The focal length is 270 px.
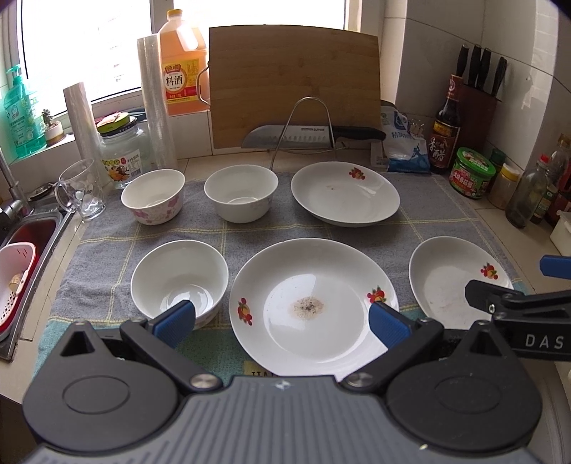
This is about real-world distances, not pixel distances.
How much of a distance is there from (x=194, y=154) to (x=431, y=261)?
529 mm

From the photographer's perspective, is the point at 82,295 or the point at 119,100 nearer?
the point at 82,295

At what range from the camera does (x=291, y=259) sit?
0.323 m

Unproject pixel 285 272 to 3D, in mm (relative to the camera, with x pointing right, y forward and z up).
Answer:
(4, 319, -40)

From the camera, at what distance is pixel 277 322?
0.276 metres

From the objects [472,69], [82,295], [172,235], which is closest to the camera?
[82,295]

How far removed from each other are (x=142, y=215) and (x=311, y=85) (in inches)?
15.37

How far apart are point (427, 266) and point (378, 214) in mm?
118

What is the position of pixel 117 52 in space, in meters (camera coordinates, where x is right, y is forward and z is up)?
(-0.437, 0.471, 0.496)

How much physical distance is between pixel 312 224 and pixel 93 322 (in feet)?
1.125

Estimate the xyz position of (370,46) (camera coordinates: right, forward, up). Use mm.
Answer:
(188, 435, 411)

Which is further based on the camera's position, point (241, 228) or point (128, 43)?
point (128, 43)

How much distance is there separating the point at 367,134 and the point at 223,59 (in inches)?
12.72

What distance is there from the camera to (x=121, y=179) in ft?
1.515

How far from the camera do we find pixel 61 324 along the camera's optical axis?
25.0 cm

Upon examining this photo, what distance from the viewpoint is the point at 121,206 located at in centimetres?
43.8

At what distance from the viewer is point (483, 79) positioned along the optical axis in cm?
42.8

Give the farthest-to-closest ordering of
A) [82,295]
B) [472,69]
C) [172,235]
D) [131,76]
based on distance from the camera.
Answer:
[131,76] → [472,69] → [172,235] → [82,295]

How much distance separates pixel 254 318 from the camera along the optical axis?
274 mm

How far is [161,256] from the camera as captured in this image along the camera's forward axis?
0.287 metres

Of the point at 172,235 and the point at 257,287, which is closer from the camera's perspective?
the point at 257,287

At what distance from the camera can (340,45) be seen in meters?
0.428

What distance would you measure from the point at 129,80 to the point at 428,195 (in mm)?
785
